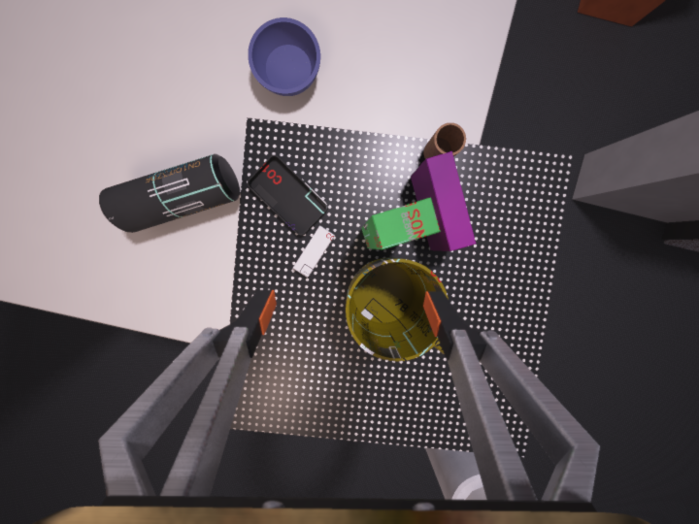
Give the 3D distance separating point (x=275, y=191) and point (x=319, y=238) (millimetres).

81 millimeters.

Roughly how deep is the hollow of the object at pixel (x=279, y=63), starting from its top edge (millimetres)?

21 millimeters.

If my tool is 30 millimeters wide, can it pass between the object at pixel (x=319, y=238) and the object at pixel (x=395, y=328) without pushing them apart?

Yes.

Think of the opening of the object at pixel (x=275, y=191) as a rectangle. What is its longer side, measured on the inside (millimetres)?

90 millimeters.

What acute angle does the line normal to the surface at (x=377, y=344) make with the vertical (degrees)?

89 deg.

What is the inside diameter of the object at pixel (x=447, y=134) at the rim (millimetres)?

30 millimeters.

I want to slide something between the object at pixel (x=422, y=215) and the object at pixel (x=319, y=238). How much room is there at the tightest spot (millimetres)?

35 millimeters.

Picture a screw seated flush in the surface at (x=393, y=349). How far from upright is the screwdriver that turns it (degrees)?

89 deg.

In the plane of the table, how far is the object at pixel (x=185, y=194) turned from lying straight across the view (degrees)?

17 deg.

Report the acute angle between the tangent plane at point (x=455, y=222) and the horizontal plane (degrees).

0 deg.

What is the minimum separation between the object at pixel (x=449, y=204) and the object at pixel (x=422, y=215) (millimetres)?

30 millimeters.

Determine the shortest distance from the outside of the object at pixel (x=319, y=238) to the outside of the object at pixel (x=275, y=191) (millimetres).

7 millimeters.

